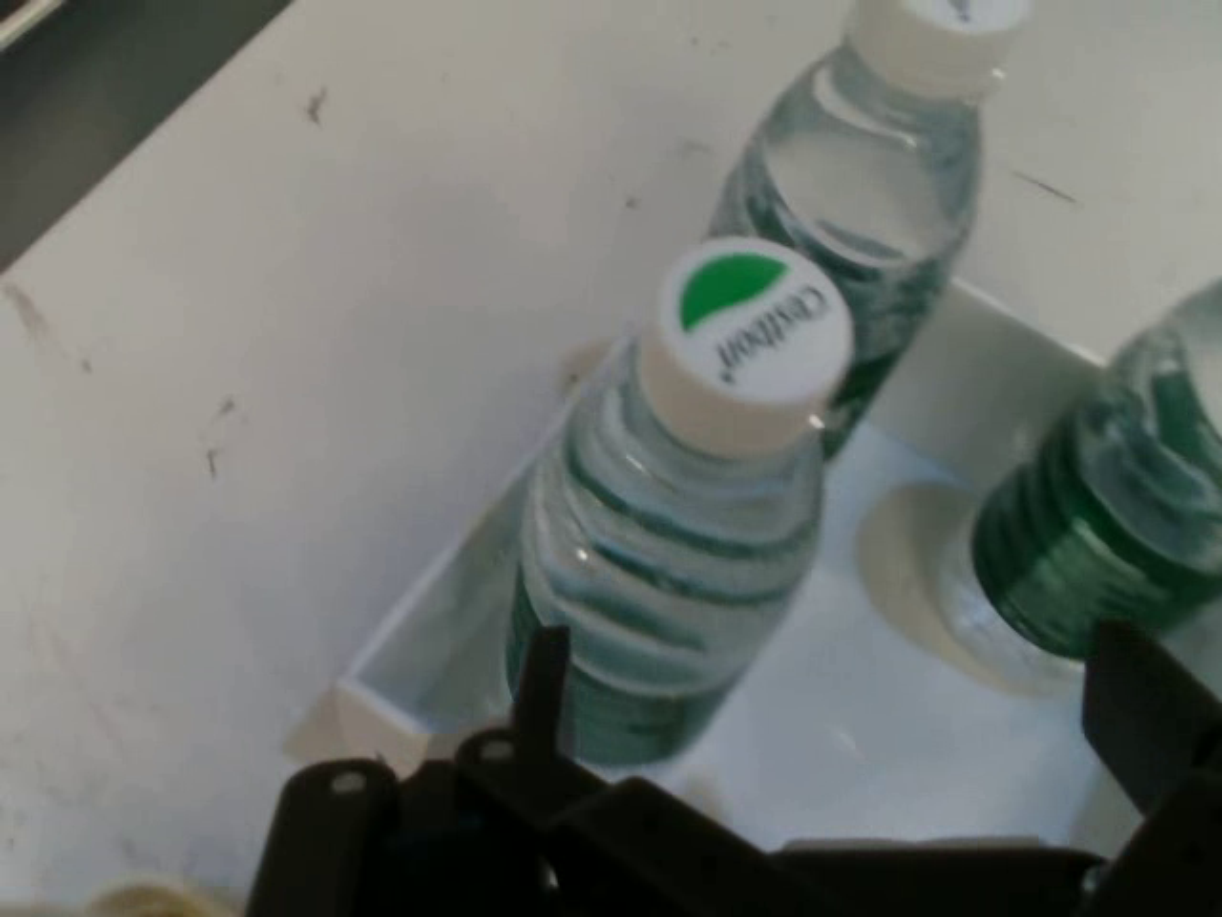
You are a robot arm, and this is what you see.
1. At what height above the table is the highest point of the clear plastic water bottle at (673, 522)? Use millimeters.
186
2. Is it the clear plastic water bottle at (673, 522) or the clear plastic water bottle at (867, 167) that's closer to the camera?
clear plastic water bottle at (673, 522)
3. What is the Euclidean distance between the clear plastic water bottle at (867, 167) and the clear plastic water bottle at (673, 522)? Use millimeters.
101
